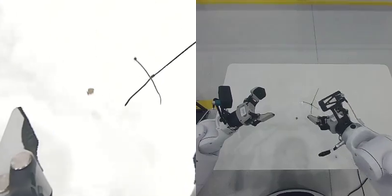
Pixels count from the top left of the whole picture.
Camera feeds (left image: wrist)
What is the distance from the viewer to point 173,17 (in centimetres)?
37.5

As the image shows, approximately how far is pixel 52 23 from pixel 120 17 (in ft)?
0.438

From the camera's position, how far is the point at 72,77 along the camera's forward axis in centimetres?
37.7

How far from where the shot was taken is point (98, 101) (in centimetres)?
36.2

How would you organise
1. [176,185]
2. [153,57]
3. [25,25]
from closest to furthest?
[176,185] < [153,57] < [25,25]

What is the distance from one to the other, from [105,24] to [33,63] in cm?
15.5

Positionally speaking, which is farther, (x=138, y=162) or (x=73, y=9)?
(x=73, y=9)

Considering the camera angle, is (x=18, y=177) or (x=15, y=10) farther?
(x=15, y=10)

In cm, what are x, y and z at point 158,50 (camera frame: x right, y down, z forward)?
(11.2, -8.6, 36.6)

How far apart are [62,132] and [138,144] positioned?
129mm

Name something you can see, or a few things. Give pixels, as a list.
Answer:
- zip tie (151, 77)

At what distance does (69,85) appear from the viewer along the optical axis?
37.5cm

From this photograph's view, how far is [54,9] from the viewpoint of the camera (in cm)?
41.4

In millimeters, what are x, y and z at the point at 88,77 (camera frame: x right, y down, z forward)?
(-19, -36, 373)

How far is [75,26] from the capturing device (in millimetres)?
399

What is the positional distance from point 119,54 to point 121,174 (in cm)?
20.9

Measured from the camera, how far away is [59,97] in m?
0.372

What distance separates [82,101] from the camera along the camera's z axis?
0.366 meters
